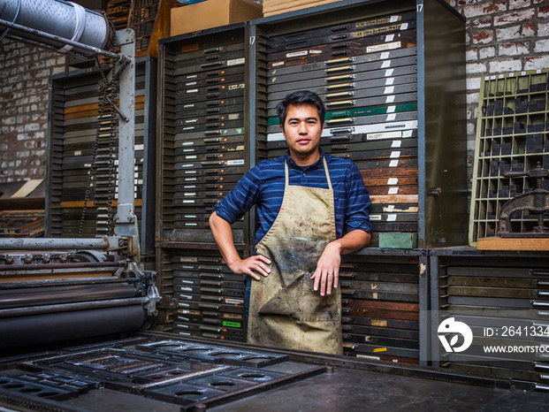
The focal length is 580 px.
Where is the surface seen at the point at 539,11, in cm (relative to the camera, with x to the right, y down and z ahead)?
(156, -115, 337)

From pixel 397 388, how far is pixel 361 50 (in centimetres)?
227

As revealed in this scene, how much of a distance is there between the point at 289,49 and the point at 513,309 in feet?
6.43

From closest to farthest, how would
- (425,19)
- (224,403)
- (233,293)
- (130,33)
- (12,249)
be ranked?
(224,403)
(12,249)
(130,33)
(425,19)
(233,293)

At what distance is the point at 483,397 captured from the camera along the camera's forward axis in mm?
1339

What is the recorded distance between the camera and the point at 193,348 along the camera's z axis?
1876 mm

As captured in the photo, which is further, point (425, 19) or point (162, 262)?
point (162, 262)

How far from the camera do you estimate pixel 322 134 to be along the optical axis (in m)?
3.36

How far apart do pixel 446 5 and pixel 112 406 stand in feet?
9.56

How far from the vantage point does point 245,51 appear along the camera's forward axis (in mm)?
3615

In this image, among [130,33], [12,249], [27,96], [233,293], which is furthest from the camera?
[27,96]

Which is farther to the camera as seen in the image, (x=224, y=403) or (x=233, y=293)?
(x=233, y=293)

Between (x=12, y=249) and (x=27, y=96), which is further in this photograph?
(x=27, y=96)

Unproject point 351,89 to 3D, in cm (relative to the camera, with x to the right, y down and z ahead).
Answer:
(44, -66, 327)

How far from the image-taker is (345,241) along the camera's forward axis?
270cm

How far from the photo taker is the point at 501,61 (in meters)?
3.47

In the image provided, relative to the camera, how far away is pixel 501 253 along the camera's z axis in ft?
8.69

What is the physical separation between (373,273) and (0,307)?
6.35ft

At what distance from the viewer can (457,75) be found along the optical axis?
3.44 m

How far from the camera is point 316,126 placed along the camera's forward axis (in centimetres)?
277

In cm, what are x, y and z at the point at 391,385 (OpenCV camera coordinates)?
(30, 46, 146)

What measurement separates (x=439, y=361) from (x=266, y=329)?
901 millimetres

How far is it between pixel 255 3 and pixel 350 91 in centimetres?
139
